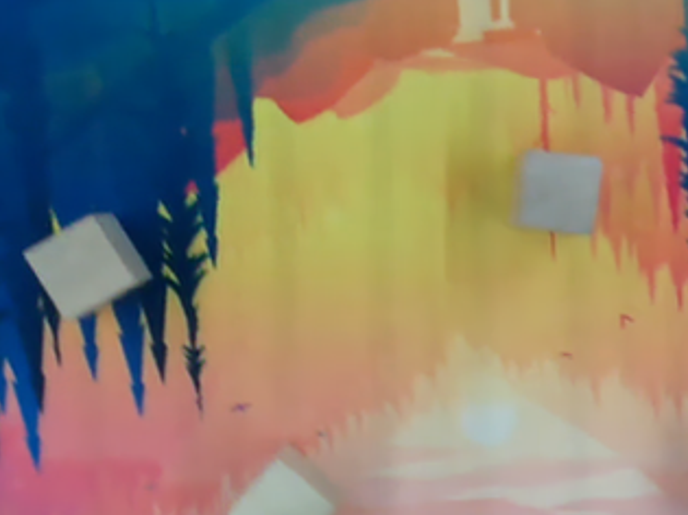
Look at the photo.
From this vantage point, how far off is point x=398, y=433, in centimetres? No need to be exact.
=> 40
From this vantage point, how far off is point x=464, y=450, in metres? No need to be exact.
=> 0.40
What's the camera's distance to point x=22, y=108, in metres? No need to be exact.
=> 0.40
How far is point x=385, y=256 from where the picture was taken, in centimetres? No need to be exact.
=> 40
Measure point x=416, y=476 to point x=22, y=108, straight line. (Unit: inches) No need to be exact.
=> 9
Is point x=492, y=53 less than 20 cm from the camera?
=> no
